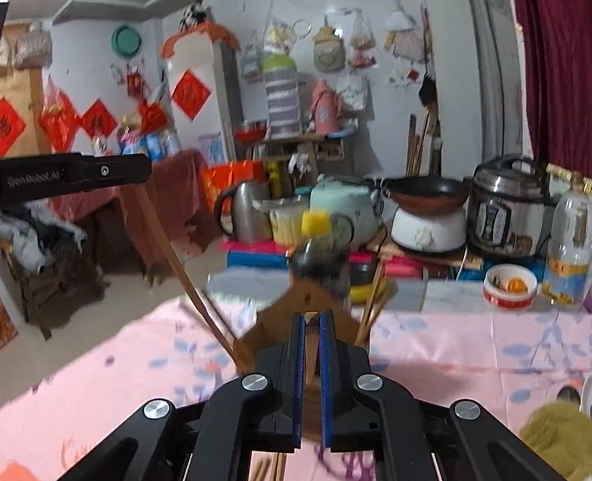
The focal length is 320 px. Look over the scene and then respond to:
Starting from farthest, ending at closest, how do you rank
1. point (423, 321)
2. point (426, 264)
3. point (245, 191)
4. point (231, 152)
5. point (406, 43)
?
1. point (231, 152)
2. point (406, 43)
3. point (245, 191)
4. point (426, 264)
5. point (423, 321)

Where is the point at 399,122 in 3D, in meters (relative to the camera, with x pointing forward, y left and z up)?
(2.140, -0.760, 0.884)

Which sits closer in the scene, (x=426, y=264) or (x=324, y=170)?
(x=426, y=264)

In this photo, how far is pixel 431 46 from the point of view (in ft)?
5.703

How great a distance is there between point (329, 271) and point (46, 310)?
2314mm

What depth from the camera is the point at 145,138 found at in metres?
1.750

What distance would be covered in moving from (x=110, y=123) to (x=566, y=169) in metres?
3.066

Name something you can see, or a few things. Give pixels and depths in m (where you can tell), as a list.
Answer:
- small bowl [512, 287]: 0.531 m
- wok [426, 194]
- wooden holder [281, 318]
- kettle [246, 215]: 1.092 m
- pink cloth [465, 354]: 0.431 m
- yellow-green cloth [562, 435]

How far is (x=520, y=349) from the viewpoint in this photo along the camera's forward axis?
0.407 meters

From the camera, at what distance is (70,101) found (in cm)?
190.0

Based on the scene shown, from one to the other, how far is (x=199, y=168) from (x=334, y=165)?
38.33 inches

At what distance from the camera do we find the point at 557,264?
47.1 cm

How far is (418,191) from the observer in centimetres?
88.1

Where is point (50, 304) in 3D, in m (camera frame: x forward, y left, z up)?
(1.754, 1.806, -0.463)

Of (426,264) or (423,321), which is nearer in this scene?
(423,321)

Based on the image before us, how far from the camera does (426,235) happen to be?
788mm

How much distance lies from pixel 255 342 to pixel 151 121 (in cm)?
283.1

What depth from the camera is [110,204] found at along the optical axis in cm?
189.0
